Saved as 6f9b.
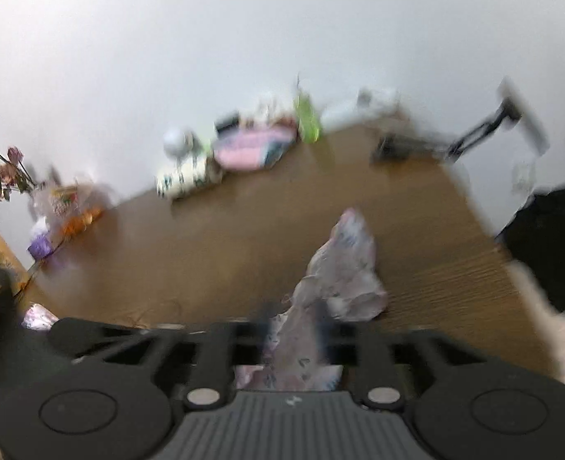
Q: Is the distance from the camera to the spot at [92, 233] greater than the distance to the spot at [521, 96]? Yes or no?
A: yes
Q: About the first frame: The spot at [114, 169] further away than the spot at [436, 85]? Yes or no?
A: yes
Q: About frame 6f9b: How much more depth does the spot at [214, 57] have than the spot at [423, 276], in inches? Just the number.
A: 18.0
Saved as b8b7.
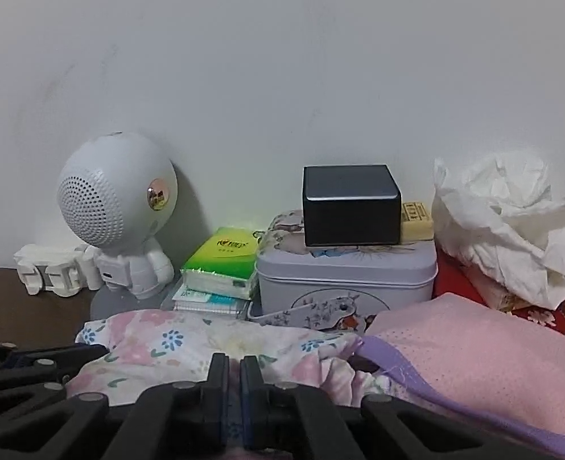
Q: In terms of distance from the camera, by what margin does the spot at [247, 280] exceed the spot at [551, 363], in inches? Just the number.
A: 3.7
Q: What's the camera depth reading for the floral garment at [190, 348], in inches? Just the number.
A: 5.8
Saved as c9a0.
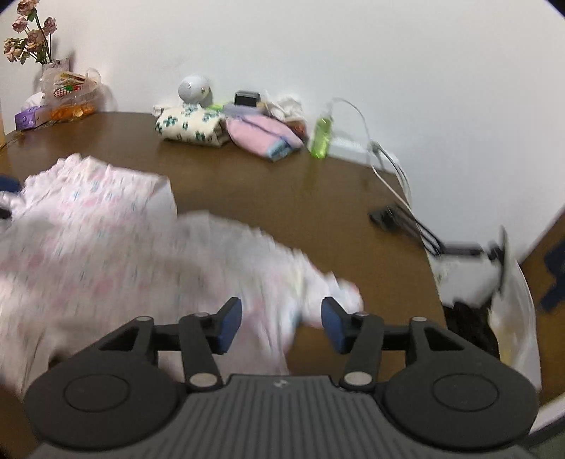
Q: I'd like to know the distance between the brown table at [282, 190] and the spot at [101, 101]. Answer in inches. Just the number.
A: 32.3
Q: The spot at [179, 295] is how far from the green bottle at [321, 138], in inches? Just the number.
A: 17.7
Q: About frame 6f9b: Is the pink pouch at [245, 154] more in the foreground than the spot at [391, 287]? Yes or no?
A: no
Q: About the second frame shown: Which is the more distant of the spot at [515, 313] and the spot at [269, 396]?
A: spot at [515, 313]
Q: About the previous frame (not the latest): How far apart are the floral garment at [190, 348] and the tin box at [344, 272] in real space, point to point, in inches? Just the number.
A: 3.9
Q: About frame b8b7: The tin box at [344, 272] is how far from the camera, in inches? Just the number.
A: 8.6
